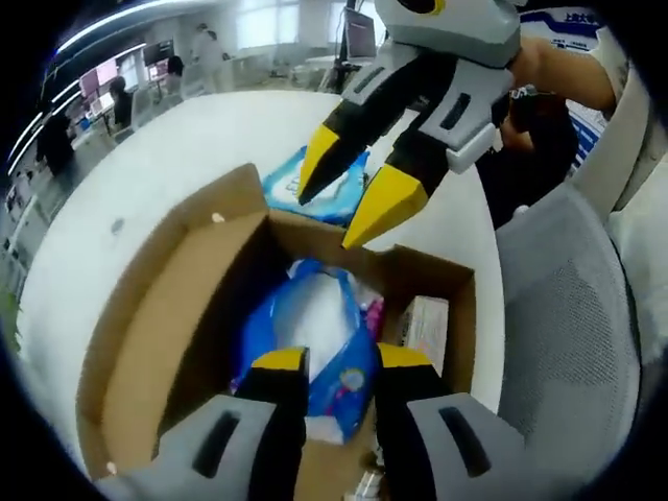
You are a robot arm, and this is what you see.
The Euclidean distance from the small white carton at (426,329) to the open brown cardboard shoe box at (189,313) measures 0.150 meters.
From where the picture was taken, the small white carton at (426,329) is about 0.131 meters away.
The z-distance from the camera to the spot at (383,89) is 0.101 meters.
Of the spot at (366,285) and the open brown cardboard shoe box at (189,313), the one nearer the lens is the open brown cardboard shoe box at (189,313).
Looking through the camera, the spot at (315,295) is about 0.154 meters away.
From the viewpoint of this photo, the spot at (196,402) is 0.090 meters away.
